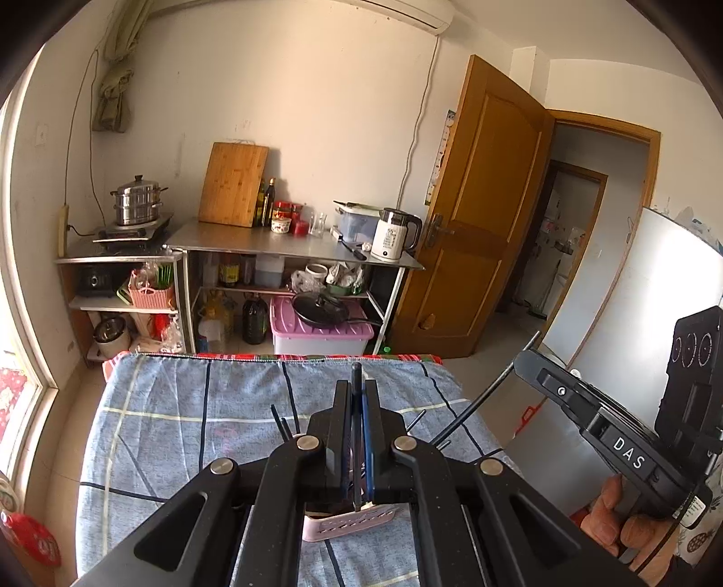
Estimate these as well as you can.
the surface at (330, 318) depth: 54.9 in
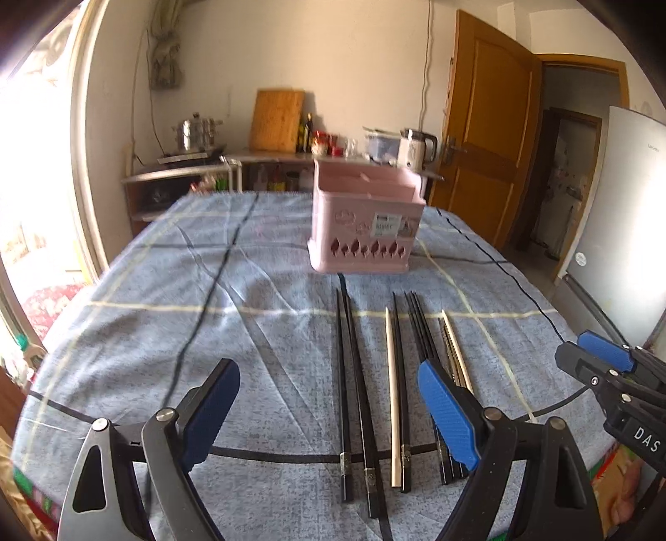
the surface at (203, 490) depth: 4.6 in
